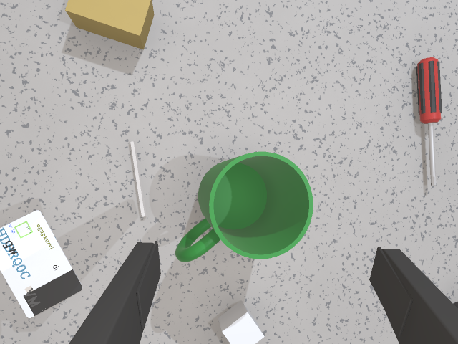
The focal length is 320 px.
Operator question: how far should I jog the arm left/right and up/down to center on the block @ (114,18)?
It needs 118mm to the left and 71mm up.
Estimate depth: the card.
Looks like 299mm.
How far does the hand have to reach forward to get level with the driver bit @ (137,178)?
Approximately 196mm.
